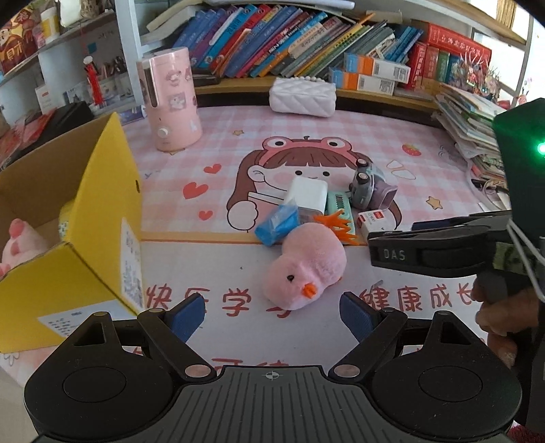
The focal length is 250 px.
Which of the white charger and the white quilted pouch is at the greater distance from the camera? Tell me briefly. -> It would be the white quilted pouch.
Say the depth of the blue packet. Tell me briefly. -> Around 0.22 m.
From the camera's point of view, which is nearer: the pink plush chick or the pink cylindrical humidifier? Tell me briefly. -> The pink plush chick is the nearer one.
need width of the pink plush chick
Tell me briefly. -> Around 0.05 m across.
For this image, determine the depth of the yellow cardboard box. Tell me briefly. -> It's about 0.16 m away.
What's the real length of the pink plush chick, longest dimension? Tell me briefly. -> Best guess, 0.07 m.
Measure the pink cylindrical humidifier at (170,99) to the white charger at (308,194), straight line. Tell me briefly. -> It's about 0.25 m.
